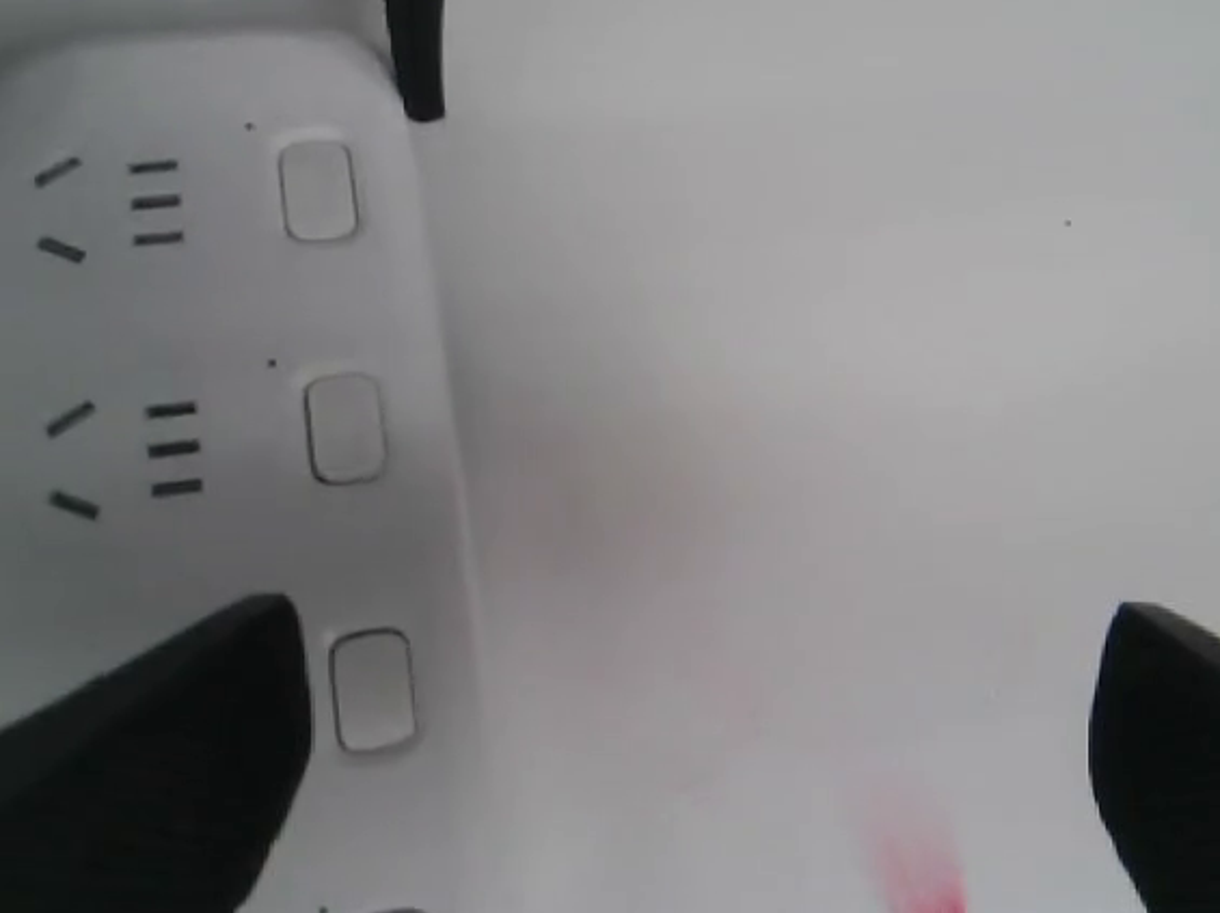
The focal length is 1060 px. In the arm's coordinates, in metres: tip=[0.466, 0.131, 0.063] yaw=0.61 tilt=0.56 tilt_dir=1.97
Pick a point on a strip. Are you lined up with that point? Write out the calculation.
Strip: pixel (83, 411)
Where the gripper would land: (629, 692)
Error right in the picture ≈ -0.089 m
Error up in the picture ≈ 0.044 m
Picture right, in the arm's axes = (cos(yaw), sin(yaw)) = (cos(0.61), sin(0.61)) = (0.820, 0.573)
Picture up, in the arm's axes = (-sin(yaw), cos(yaw)) = (-0.573, 0.820)
Move = error right * picture right + error up * picture up = -0.089 * (0.820, 0.573) + 0.044 * (-0.573, 0.820) = (-0.098, -0.015) m
Goal = tip + move = (0.466, 0.131) + (-0.098, -0.015) = (0.368, 0.116) m
Length of the move = sqrt((-0.098)^2 + (-0.015)^2) = 0.099 m
Lined up (within 0.02 m)? 0.099 >= 0.02, so no
